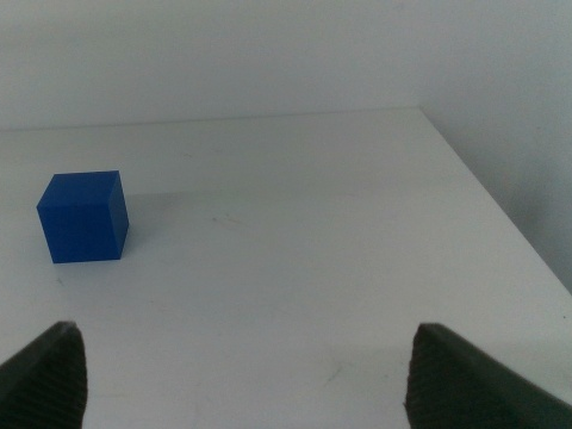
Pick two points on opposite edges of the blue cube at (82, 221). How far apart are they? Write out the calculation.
Real size: about 6.7 cm
Edges: (80, 173), (85, 261)
Size in pixels = sqrt((85 - 80)^2 + (261 - 173)^2) = 88 px
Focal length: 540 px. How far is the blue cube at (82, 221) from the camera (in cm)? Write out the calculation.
Depth = focal length * real size / size in pixels = 540 * 6.7 / 88 = 41.1 cm
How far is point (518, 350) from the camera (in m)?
0.316
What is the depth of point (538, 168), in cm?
63.1
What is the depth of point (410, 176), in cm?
49.7
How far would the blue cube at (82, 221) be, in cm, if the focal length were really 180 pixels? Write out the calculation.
Depth = focal length * real size / size in pixels = 180 * 6.7 / 88 = 13.7 cm
